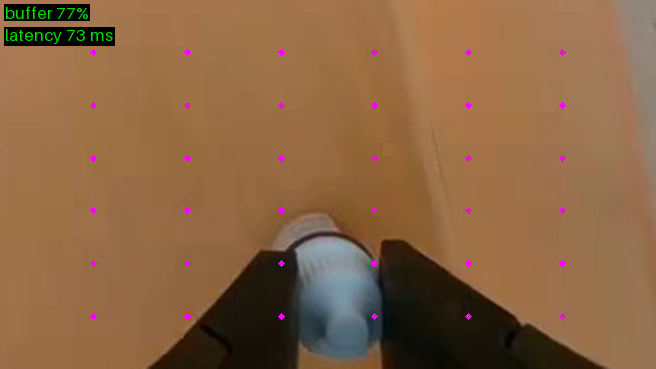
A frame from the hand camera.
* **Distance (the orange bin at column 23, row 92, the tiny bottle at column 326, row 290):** 0.073 metres
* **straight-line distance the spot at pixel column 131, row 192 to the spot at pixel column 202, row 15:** 0.037 metres
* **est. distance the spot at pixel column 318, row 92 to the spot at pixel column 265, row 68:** 0.011 metres
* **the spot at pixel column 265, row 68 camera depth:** 0.126 metres
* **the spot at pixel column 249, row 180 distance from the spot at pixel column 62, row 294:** 0.044 metres
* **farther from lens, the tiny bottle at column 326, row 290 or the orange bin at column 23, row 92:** The orange bin
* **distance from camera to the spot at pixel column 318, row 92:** 0.128 metres
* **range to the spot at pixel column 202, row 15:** 0.124 metres
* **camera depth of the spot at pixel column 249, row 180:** 0.129 metres
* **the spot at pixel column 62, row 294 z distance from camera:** 0.128 metres
